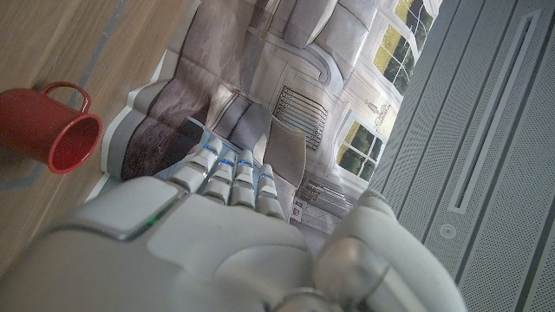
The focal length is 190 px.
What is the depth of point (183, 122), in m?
0.565
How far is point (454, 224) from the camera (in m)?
1.058
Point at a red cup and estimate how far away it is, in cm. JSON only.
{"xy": [50, 130], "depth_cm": 24.7}
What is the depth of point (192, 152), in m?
0.551
